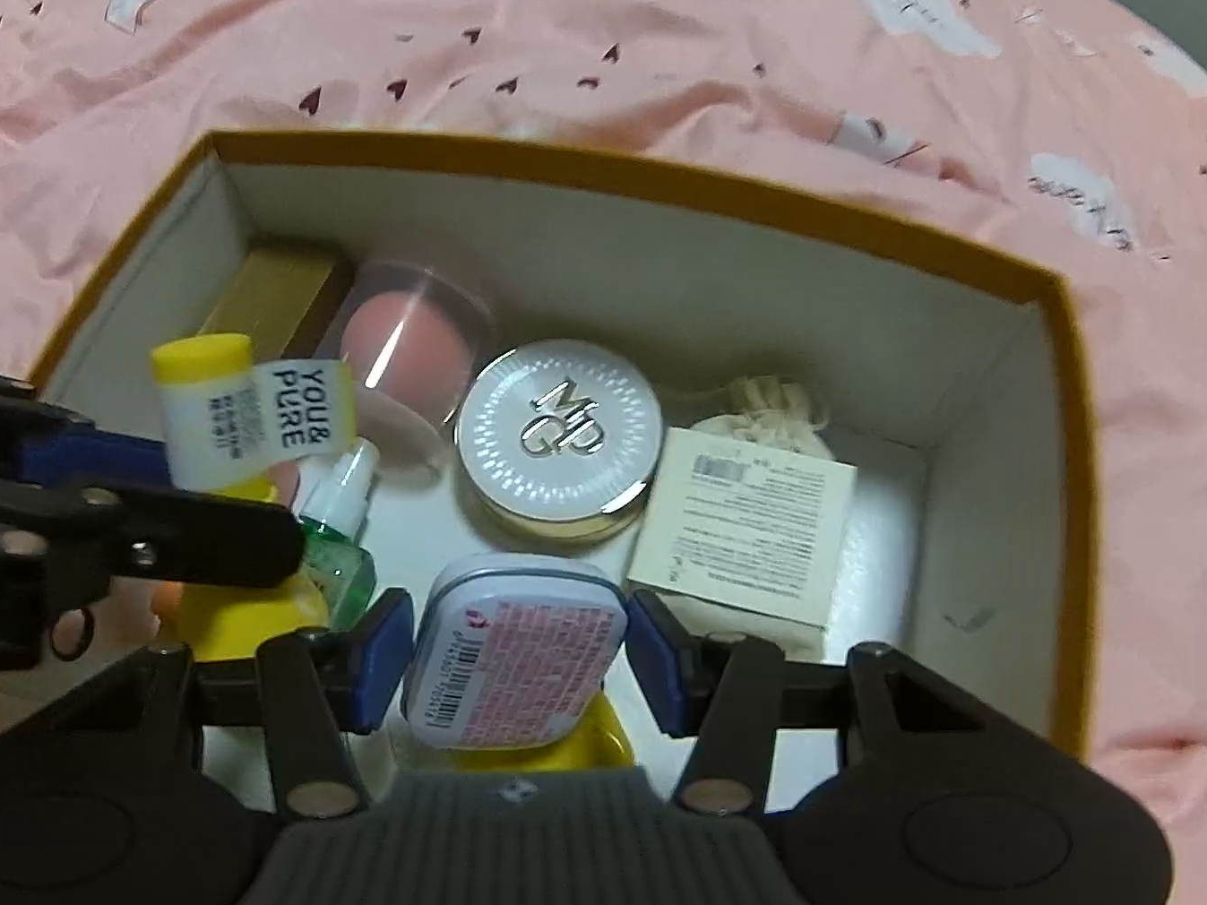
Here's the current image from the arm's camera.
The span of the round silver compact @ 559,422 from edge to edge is 73 millimetres.
